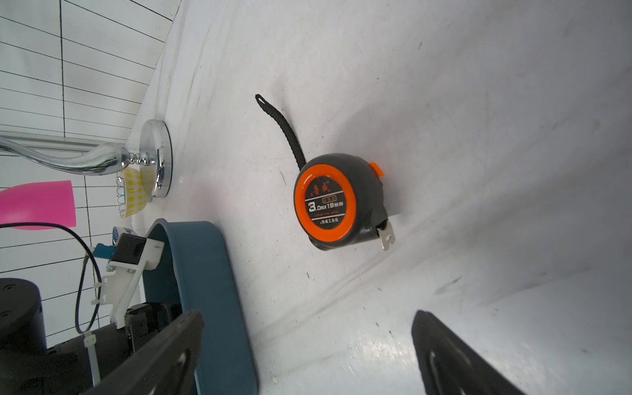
The orange-and-grey tape measure at pixel column 329, row 205 lies to the gripper's right.
From where the picture was taken, the orange-and-grey tape measure at pixel column 329, row 205 is about 133 millimeters away.
In the wrist camera image, pointing straight at the orange-and-grey tape measure at pixel column 329, row 205 requires the gripper to move up.
